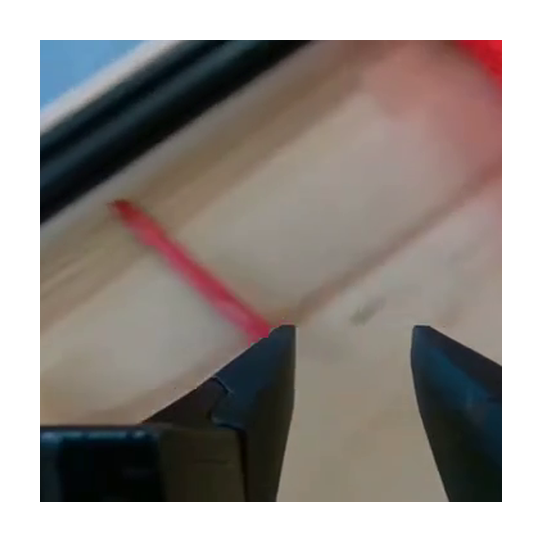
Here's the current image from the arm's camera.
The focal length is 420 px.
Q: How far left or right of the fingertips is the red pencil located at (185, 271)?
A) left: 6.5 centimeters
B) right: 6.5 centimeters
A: A)
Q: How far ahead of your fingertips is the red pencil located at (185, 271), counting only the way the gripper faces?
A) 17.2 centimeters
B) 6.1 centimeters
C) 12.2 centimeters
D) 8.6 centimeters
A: B)
